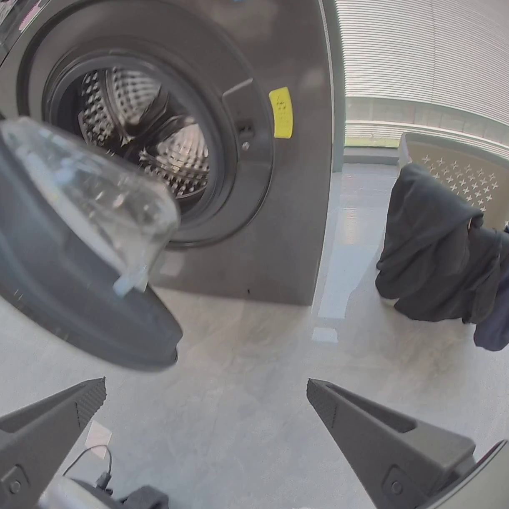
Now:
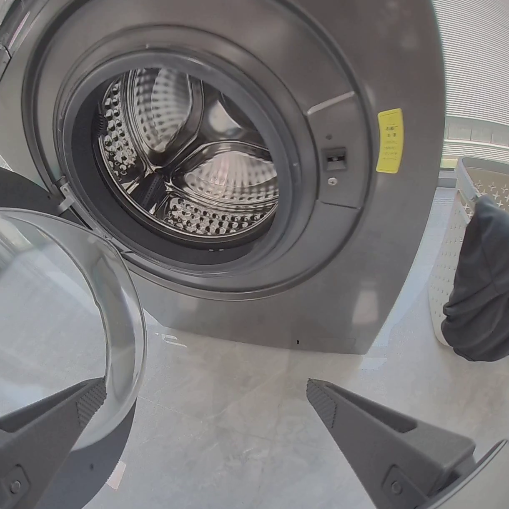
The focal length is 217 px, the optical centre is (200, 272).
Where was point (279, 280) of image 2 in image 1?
[221, 229]
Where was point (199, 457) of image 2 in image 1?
[165, 395]
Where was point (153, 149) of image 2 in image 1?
[128, 121]
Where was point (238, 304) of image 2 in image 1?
[193, 253]
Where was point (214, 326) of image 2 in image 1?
[179, 278]
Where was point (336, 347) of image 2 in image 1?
[283, 298]
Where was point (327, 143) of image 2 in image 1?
[238, 117]
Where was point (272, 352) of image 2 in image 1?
[230, 303]
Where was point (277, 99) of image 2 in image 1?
[198, 88]
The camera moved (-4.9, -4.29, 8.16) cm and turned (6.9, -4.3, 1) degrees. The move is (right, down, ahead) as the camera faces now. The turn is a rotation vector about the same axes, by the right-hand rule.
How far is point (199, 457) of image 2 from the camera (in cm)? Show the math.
Match in image 1: (165, 395)
Lens distortion: too large to triangulate
Estimated depth ≈ 41.9 cm
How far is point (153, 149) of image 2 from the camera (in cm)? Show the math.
Match in image 1: (128, 121)
Lens distortion: too large to triangulate
Estimated depth ≈ 53.5 cm
